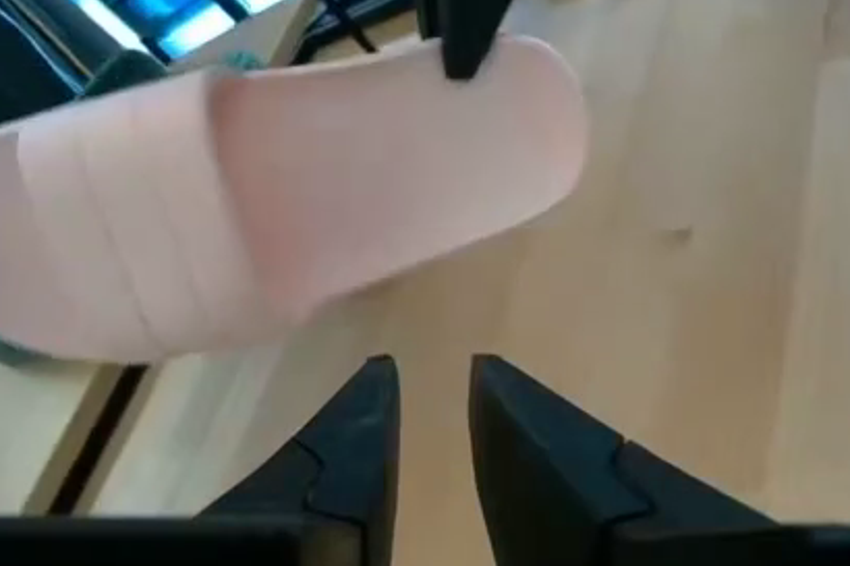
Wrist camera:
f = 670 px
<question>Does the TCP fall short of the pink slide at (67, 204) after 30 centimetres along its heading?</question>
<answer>no</answer>
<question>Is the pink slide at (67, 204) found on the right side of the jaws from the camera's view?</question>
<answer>no</answer>
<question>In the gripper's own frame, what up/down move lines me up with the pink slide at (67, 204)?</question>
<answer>2.0 centimetres down</answer>
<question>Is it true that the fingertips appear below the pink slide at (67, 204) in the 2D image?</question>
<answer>yes</answer>
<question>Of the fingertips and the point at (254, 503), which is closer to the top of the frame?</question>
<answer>the fingertips</answer>
